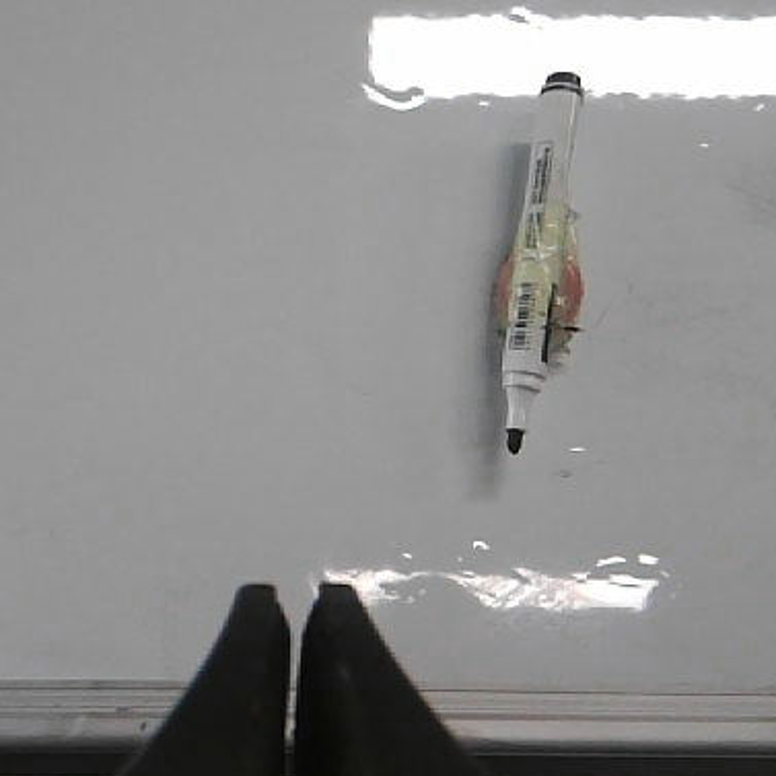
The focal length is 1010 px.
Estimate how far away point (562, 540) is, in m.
0.338
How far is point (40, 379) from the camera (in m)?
0.345
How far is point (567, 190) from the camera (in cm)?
34.4
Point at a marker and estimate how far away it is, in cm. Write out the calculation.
Location: (540, 305)
Endpoints: (532, 406), (564, 72)
Size in pixels = sqrt((564 - 532)^2 + (406 - 72)^2) = 336 px
Actual size: about 11.8 cm
Distance from the camera = focal length * actual size / size in pixels = 1010 * 11.8 / 336 = 35.5 cm
